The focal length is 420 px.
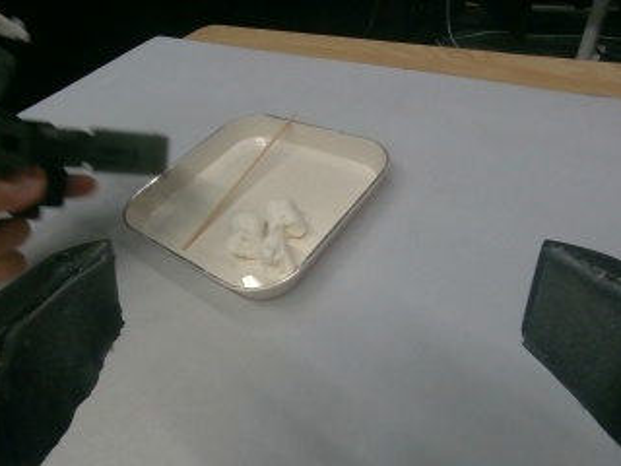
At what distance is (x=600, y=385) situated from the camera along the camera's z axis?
77 millimetres

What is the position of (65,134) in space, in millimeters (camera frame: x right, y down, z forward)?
(-131, -52, 214)

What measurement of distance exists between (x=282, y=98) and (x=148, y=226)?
0.19 metres

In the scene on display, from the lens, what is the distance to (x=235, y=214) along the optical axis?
29.4cm

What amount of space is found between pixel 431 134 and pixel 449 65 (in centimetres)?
15.9

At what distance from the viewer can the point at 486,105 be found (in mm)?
348

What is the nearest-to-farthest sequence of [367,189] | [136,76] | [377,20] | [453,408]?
1. [453,408]
2. [367,189]
3. [136,76]
4. [377,20]

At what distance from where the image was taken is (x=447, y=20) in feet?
5.59

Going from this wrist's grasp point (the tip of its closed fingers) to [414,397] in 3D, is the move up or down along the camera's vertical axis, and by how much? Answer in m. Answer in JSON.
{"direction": "down", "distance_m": 0.067}

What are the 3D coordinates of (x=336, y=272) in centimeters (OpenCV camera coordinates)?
(1.5, 2.3, 24.9)

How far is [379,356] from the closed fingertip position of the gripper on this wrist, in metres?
0.12

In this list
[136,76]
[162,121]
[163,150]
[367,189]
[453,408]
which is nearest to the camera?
[453,408]

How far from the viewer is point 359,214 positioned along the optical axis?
0.921 ft

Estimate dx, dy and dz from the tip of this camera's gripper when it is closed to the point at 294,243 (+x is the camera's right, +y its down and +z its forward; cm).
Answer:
(-1.1, 0.0, 15.4)

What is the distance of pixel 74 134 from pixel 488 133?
279 millimetres

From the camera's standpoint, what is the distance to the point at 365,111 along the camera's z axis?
14.52 inches

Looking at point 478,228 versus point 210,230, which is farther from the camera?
point 210,230

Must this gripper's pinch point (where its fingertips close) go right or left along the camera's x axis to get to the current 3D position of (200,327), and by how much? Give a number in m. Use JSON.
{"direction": "left", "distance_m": 0.062}

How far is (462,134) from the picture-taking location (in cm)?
32.5

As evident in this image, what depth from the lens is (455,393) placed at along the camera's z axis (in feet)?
0.63

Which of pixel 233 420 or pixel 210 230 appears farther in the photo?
pixel 210 230

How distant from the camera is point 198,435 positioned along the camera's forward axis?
0.629ft

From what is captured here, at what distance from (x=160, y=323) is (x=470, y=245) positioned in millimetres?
185

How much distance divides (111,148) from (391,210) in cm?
17.4

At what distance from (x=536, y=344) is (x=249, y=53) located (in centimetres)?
49.3

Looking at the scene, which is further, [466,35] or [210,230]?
[466,35]

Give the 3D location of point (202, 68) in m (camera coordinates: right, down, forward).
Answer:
(-0.130, -0.197, 0.496)
